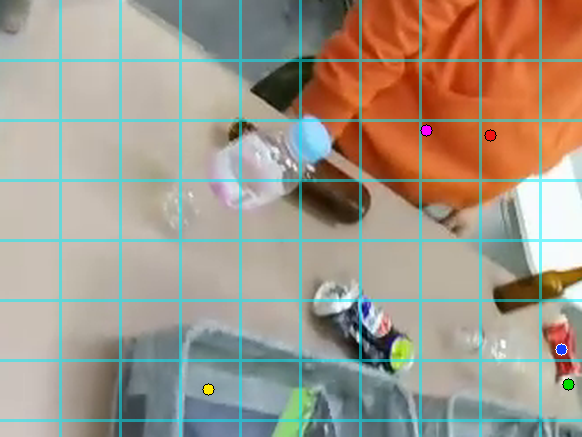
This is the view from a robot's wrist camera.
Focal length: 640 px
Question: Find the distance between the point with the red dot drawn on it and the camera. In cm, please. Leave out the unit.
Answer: 83.7

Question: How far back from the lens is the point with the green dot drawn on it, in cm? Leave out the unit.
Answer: 119.2

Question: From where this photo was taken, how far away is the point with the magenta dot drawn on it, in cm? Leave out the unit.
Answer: 87.0

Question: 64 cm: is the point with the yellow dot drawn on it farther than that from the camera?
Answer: no

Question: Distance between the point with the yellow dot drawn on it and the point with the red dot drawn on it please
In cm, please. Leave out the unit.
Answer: 53.4

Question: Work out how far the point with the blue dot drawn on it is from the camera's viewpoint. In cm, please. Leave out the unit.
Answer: 117.2

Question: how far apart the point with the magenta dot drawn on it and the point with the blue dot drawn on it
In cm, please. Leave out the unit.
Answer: 59.5

